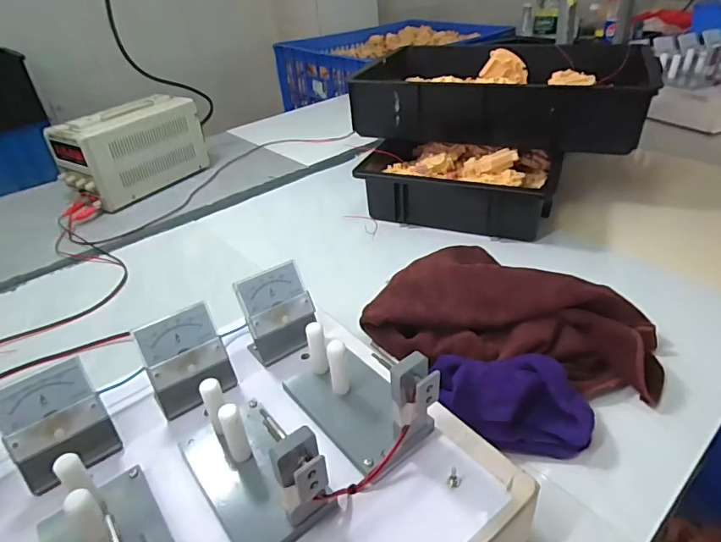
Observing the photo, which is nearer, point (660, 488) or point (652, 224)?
point (660, 488)

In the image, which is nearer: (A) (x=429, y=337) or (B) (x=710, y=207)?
(A) (x=429, y=337)

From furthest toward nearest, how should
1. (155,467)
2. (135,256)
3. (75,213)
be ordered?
(75,213) > (135,256) > (155,467)

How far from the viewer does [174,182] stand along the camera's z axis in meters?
0.972

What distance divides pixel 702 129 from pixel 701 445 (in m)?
0.864

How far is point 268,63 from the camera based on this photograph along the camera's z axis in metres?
2.283

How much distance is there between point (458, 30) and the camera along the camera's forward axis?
198.8 centimetres

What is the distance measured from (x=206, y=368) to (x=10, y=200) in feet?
2.347

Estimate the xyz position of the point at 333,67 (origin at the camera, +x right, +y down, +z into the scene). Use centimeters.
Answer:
(-9.2, -69.9, 163.3)

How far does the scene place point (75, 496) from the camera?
0.281 meters

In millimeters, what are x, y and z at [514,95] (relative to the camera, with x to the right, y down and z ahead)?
(230, -261, 706)

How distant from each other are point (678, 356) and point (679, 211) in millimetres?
374

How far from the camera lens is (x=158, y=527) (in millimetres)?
320

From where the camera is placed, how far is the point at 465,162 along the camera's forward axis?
832mm

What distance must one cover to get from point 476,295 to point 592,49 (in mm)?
676

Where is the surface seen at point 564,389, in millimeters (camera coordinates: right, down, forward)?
(188, 110, 439)

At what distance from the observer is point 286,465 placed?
275mm

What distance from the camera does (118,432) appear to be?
382 millimetres

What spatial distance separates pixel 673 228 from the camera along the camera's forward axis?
747 mm

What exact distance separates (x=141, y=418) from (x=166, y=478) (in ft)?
0.214

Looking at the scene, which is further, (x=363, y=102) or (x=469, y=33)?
(x=469, y=33)

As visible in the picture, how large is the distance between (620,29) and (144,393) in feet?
4.693

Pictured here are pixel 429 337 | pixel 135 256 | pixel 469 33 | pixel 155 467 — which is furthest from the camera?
pixel 469 33
